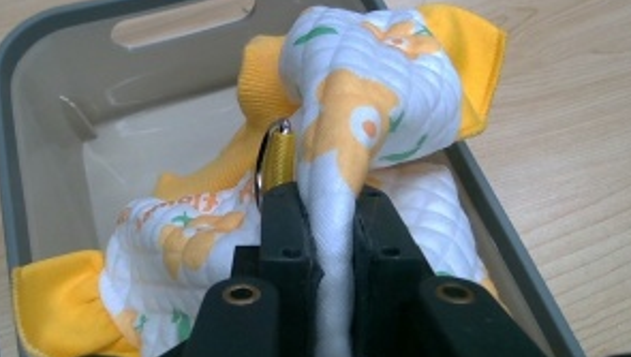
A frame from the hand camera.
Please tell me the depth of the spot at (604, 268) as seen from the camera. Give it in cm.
Maybe 28.5 cm.

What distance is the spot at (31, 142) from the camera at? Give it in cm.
21.7 cm, roughly.

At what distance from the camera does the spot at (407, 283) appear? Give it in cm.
7.9 cm, roughly.

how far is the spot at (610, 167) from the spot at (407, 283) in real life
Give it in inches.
Somewhere around 11.6 in.

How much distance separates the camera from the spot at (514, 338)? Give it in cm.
6.2 cm.

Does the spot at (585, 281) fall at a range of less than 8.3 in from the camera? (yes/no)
No

